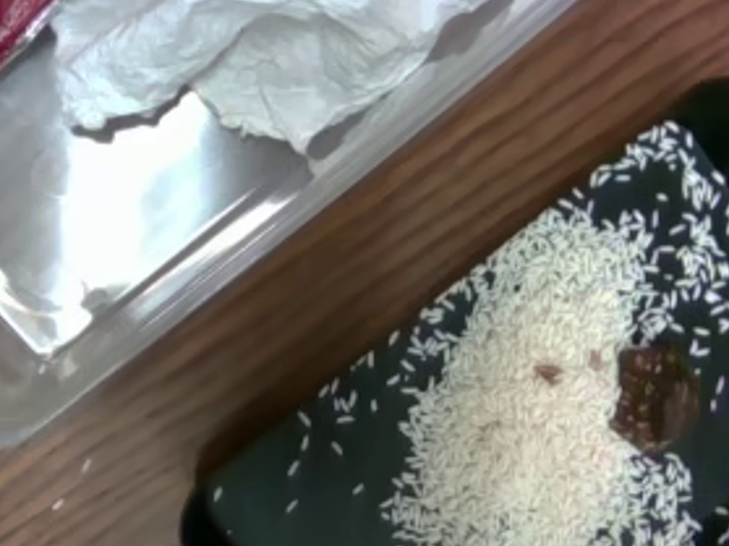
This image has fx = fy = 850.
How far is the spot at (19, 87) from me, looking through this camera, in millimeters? 312 millimeters
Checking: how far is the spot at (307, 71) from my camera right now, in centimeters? 31.3 centimeters
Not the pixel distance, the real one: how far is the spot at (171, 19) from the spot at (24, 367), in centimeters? 14.4 centimeters
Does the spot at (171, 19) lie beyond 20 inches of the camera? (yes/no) no
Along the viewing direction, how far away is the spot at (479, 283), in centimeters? 35.4 centimeters
